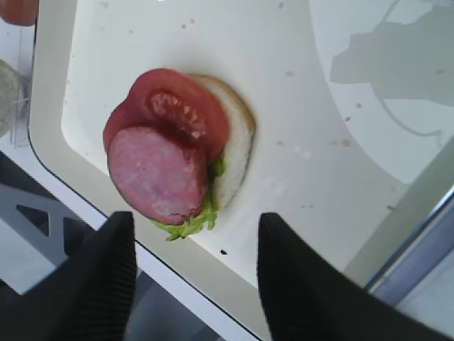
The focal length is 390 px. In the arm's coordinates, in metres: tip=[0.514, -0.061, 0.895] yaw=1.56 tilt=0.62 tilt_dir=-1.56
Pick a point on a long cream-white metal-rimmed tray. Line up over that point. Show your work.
Long cream-white metal-rimmed tray: pixel (334, 57)
Where the gripper would land: (324, 130)
Error right in the picture ≈ 0.001 m
Error up in the picture ≈ 0.038 m
Picture right, in the arm's axes = (cos(yaw), sin(yaw)) = (cos(1.56), sin(1.56)) = (0.011, 1.000)
Picture up, in the arm's axes = (-sin(yaw), cos(yaw)) = (-1.000, 0.011)
Move = error right × picture right + error up × picture up = 0.001 × (0.011, 1.000) + 0.038 × (-1.000, 0.011) = (-0.038, 0.001) m
Goal = tip + move = (0.514, -0.061) + (-0.038, 0.001) = (0.476, -0.060) m
Length of the move = √((-0.038)² + 0.001²) = 0.038 m
Lined up before moving (within 0.02 m)? 0.038 ≥ 0.02, so no
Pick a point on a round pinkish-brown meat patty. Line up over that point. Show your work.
Round pinkish-brown meat patty: pixel (158, 172)
Where the gripper would land: (324, 130)
Error right in the picture ≈ -0.076 m
Error up in the picture ≈ -0.030 m
Picture right, in the arm's axes = (cos(yaw), sin(yaw)) = (cos(1.56), sin(1.56)) = (0.011, 1.000)
Picture up, in the arm's axes = (-sin(yaw), cos(yaw)) = (-1.000, 0.011)
Move = error right × picture right + error up × picture up = -0.076 × (0.011, 1.000) + (-0.030) × (-1.000, 0.011) = (0.029, -0.076) m
Goal = tip + move = (0.514, -0.061) + (0.029, -0.076) = (0.543, -0.137) m
Length of the move = √(0.029² + (-0.076)²) = 0.081 m
Lined up before moving (within 0.02 m)? 0.081 ≥ 0.02, so no
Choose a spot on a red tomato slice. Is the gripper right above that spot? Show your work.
Red tomato slice: pixel (165, 100)
Where the gripper would land: (324, 130)
Error right in the picture ≈ -0.077 m
Error up in the picture ≈ 0.010 m
Picture right, in the arm's axes = (cos(yaw), sin(yaw)) = (cos(1.56), sin(1.56)) = (0.011, 1.000)
Picture up, in the arm's axes = (-sin(yaw), cos(yaw)) = (-1.000, 0.011)
Move = error right × picture right + error up × picture up = -0.077 × (0.011, 1.000) + 0.010 × (-1.000, 0.011) = (-0.011, -0.077) m
Goal = tip + move = (0.514, -0.061) + (-0.011, -0.077) = (0.503, -0.138) m
Length of the move = √((-0.011)² + (-0.077)²) = 0.078 m
Lined up (within 0.02 m)? 0.078 ≥ 0.02, so no
